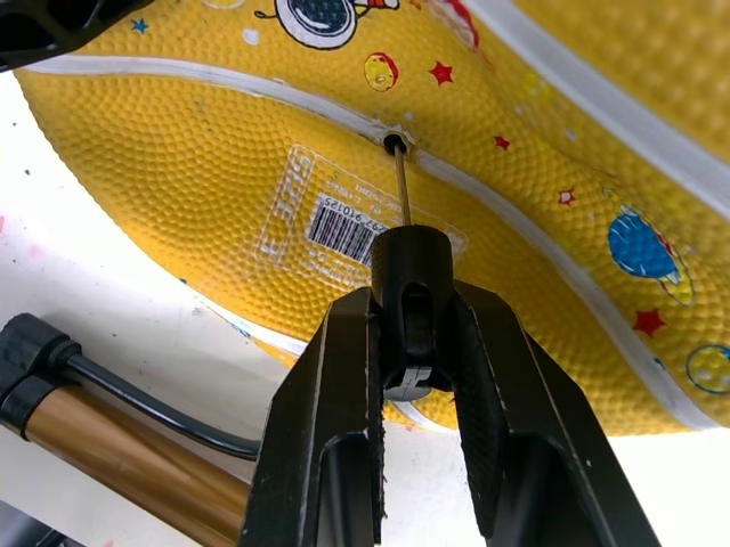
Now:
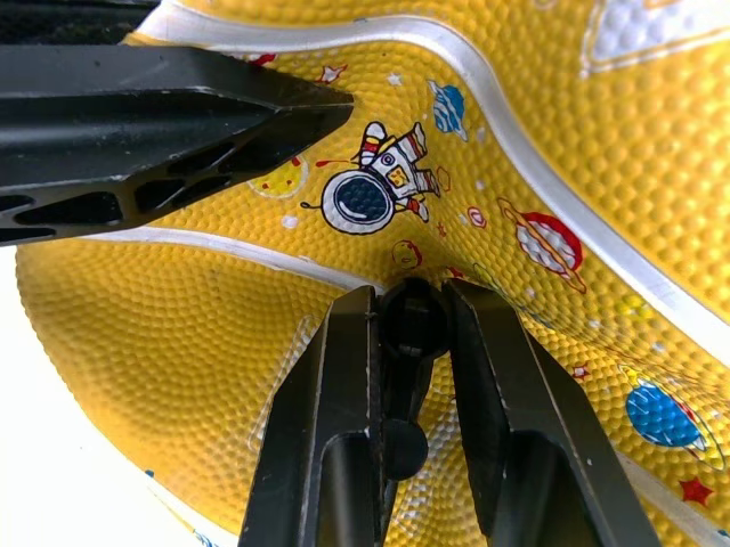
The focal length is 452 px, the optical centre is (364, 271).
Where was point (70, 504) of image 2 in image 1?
[181, 315]
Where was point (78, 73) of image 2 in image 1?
out of view
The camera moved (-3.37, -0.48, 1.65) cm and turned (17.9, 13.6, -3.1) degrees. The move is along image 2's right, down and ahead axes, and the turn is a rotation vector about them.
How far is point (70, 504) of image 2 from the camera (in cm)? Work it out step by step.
Match in image 1: (181, 315)
Lens distortion: small
Without the rotation = (181, 315) rotated by (-17.9, -13.6, 3.1) degrees = (7, 470)
Disparity in x = 7 - 70 = -63 px
Pixels from centre = 7 - 364 = -357 px
Depth = (focal length · move right - pixels from centre · move ahead) / disparity = (452 · (-3.37) - (-357) · 1.65) / (-63) = (-1523.24 - (-589.05)) / (-63) = -934.19 / (-63) = 14.8 cm
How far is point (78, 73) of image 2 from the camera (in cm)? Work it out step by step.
Match in image 1: out of view, so can't triangulate
Depth ≈ 6.5 cm
